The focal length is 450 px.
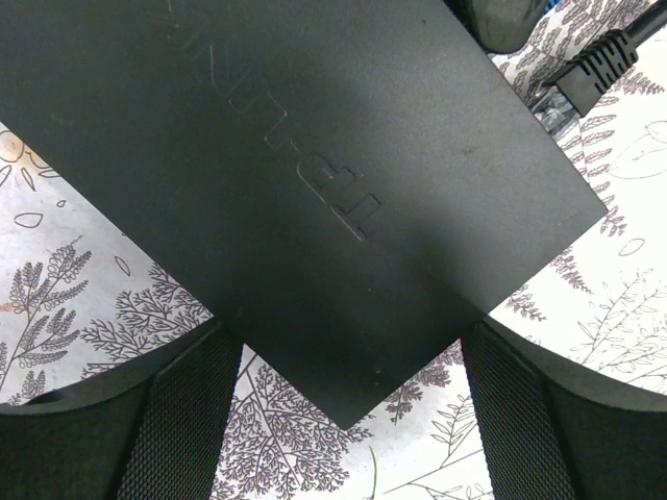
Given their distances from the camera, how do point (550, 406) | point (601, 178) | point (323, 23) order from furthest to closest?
1. point (601, 178)
2. point (323, 23)
3. point (550, 406)

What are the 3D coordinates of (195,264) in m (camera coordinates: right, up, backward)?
(-0.037, -0.004, -0.124)

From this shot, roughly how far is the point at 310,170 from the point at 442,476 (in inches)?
5.08

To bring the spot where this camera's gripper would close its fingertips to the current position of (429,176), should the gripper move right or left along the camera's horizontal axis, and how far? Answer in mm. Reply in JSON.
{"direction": "right", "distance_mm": 18}

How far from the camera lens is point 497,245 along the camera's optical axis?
0.119 meters

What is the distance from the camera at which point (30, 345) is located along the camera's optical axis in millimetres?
159

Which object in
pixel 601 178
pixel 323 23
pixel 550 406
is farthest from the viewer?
pixel 601 178

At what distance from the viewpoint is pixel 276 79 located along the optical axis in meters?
0.111

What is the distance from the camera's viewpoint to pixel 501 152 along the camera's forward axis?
114mm

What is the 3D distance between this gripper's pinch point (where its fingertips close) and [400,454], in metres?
0.062

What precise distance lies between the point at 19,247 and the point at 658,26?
0.202m

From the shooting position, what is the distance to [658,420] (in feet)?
0.163

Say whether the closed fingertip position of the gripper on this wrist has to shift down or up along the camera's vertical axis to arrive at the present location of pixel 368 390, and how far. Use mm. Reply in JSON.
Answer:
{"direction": "down", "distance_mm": 21}

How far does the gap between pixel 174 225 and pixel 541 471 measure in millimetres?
103

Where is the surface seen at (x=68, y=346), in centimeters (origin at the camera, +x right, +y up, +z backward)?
(-9.1, -3.3, -15.9)

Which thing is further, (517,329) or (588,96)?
(517,329)

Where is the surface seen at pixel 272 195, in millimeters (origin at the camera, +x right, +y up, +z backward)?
(-16, 14, -118)

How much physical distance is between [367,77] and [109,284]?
4.22 inches

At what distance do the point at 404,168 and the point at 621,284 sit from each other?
9.3 centimetres

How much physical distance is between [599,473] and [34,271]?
0.166m

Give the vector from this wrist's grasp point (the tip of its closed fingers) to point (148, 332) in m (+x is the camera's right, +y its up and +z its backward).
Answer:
(-0.070, -0.008, -0.008)

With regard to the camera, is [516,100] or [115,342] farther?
[115,342]

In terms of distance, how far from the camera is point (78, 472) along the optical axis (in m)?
0.064

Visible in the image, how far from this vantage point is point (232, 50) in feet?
0.361

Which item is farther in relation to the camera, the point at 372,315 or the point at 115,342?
the point at 115,342

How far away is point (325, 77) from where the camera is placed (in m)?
0.111

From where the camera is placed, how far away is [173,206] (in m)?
0.120
